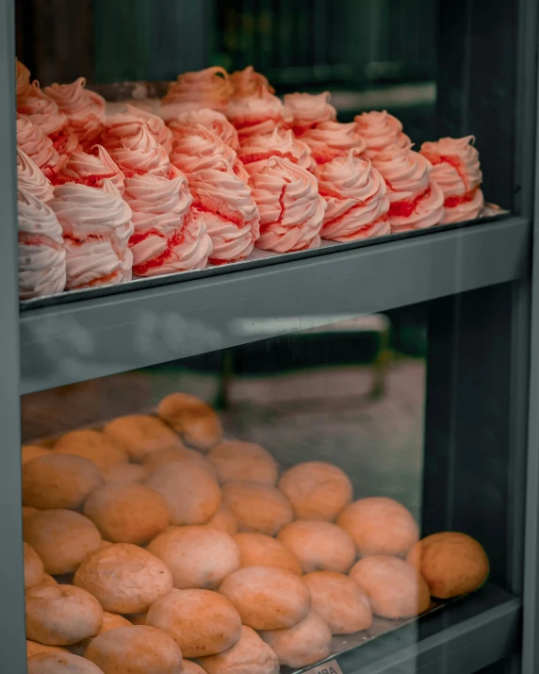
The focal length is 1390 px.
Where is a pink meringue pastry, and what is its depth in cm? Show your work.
Pixel: (39, 249)
Opposite edges: (30, 192), (44, 294)
Apparent size = sqrt((44 - 30)^2 + (294 - 192)^2) = 103 px
True size: about 8.7 cm
Depth = focal length * true size / apparent size = 1390 * 8.7 / 103 = 117.4 cm
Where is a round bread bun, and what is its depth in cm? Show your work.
Pixel: (123, 578)
Opposite edges: (75, 572), (171, 583)
Apparent size = sqrt((171 - 75)^2 + (583 - 572)^2) = 97 px
True size: about 9.2 cm
Depth = focal length * true size / apparent size = 1390 * 9.2 / 97 = 131.8 cm
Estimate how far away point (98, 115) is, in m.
1.335
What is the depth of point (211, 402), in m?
1.362
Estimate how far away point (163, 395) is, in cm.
132.1
